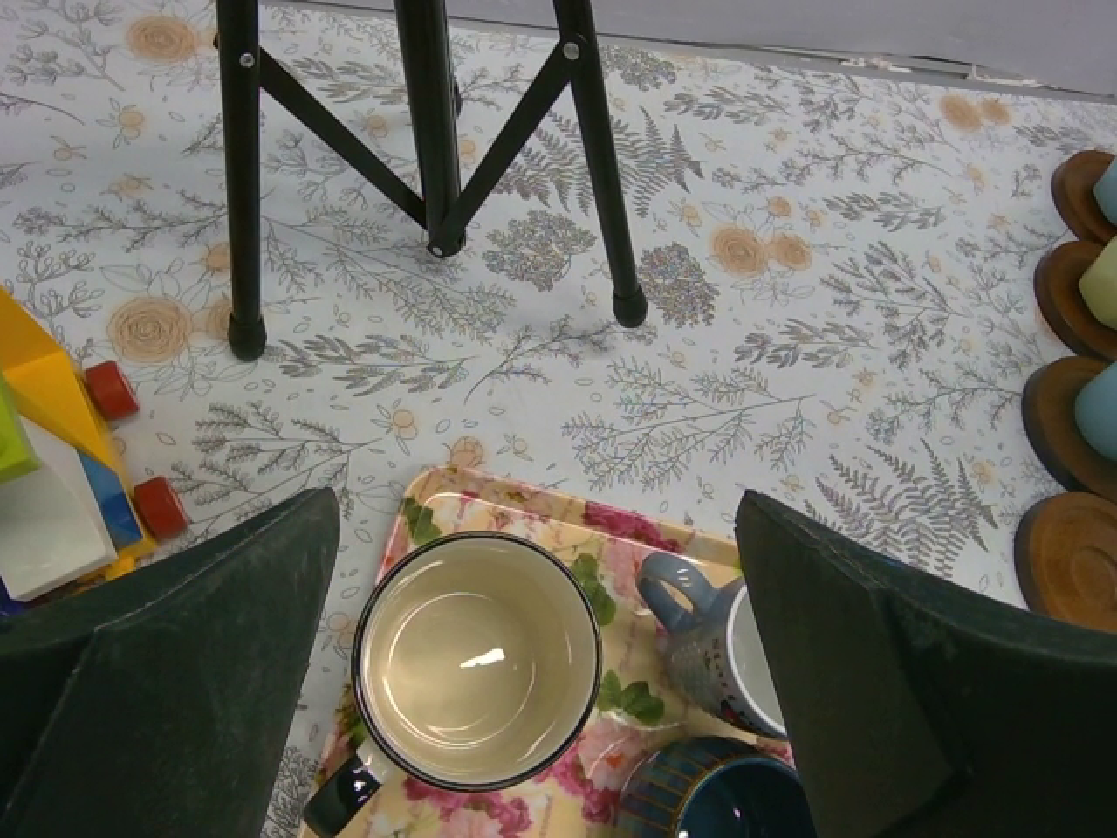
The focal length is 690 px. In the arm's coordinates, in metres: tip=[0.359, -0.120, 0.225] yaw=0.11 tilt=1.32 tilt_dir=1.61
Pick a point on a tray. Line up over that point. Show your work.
Tray: at (568, 802)
Going straight down, the gripper lands at: (436, 632)
Offset right in the picture ≈ 0.064 m
Offset up in the picture ≈ -0.073 m
Picture right, in the arm's axes = (cos(yaw), sin(yaw)) = (cos(0.11), sin(0.11)) = (0.994, 0.110)
Picture up, in the arm's axes = (-sin(yaw), cos(yaw)) = (-0.110, 0.994)
Move = offset right × picture right + offset up × picture up = 0.064 × (0.994, 0.110) + (-0.073) × (-0.110, 0.994) = (0.072, -0.066) m
New position = tip + move = (0.359, -0.120) + (0.072, -0.066) = (0.431, -0.186) m
Length of the move = √(0.072² + (-0.066)²) = 0.098 m
Lined up to begin with (within 0.02 m)? 0.098 ≥ 0.02, so no
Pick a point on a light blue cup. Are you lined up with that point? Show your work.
Light blue cup: at (716, 662)
Going straight down, the gripper lands at: (436, 632)
Offset right in the picture ≈ 0.103 m
Offset up in the picture ≈ -0.018 m
Picture right, in the arm's axes = (cos(yaw), sin(yaw)) = (cos(0.11), sin(0.11)) = (0.994, 0.110)
Picture up, in the arm's axes = (-sin(yaw), cos(yaw)) = (-0.110, 0.994)
Move = offset right × picture right + offset up × picture up = 0.103 × (0.994, 0.110) + (-0.018) × (-0.110, 0.994) = (0.104, -0.007) m
New position = tip + move = (0.359, -0.120) + (0.104, -0.007) = (0.463, -0.127) m
Length of the move = √(0.104² + (-0.007)²) = 0.104 m
Lined up (within 0.02 m)? 0.104 ≥ 0.02, so no
